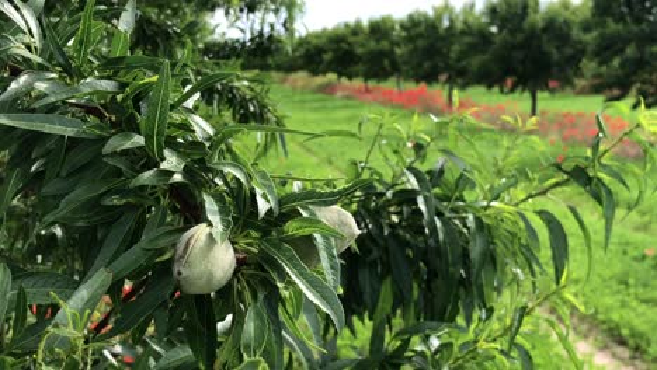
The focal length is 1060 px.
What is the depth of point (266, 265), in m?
0.674
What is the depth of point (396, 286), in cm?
105.5
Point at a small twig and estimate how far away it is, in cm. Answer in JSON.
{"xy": [542, 191], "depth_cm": 105.9}
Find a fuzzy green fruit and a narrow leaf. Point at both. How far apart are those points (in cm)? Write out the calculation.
Fuzzy green fruit: at (202, 261), depth ≈ 64.4 cm
Narrow leaf: at (157, 114), depth ≈ 66.5 cm
Difference across the image ≈ 9.6 cm
Depth difference = 66.5 − 64.4 = 2.1 cm
Distance = √(difference across the image² + depth difference²) = √(9.6² + 2.1²) = 9.8 cm
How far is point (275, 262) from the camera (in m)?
0.675
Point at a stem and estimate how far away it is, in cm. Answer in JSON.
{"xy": [371, 149], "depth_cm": 109.0}
